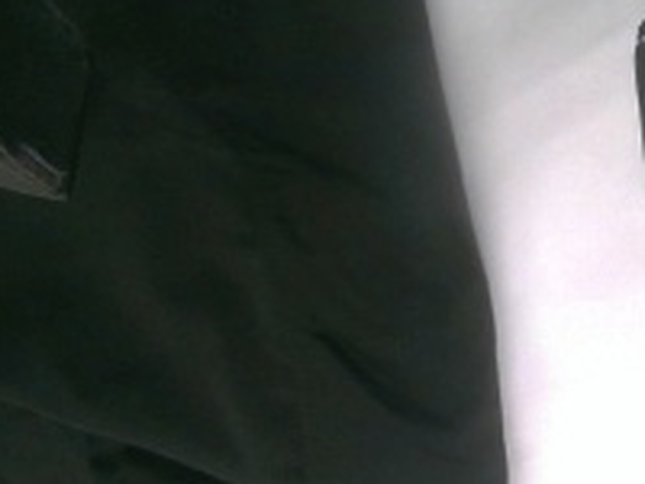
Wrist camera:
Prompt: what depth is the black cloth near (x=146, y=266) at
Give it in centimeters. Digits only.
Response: 19.8

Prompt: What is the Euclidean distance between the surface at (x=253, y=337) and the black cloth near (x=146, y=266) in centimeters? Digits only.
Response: 3.4

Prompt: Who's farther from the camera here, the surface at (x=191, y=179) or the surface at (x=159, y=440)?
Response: surface at (x=159, y=440)

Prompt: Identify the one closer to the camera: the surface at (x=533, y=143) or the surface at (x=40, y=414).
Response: surface at (x=533, y=143)

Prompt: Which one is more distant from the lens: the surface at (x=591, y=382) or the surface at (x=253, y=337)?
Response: surface at (x=253, y=337)

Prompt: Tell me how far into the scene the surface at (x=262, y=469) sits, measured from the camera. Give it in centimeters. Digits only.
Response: 21.0

